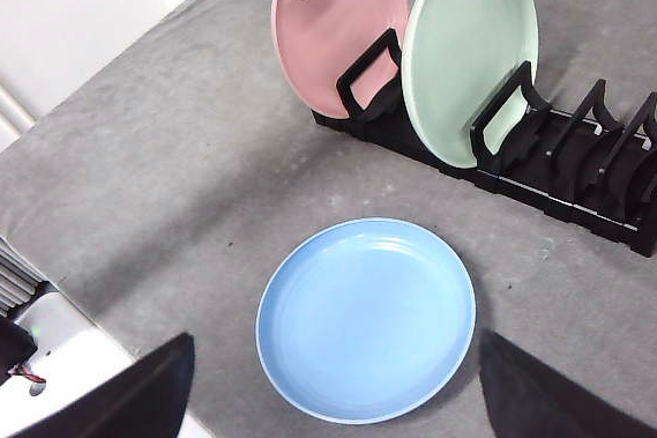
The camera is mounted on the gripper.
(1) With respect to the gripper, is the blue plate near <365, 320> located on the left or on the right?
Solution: right
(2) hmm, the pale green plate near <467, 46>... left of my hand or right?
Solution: right
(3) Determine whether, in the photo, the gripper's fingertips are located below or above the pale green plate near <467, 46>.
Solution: below
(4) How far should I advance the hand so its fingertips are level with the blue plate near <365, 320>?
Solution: roughly 306 mm
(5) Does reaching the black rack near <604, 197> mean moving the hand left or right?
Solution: right
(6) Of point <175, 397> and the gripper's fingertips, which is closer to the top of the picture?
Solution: the gripper's fingertips
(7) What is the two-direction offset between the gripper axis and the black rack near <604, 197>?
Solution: 234 mm to the right, then 71 mm down
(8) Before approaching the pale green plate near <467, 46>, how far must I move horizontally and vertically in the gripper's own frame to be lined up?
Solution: 125 mm to the right, then 49 mm up
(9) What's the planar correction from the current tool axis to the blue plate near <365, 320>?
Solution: 27 mm to the right, then 182 mm down
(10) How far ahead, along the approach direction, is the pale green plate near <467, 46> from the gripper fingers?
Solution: roughly 420 mm
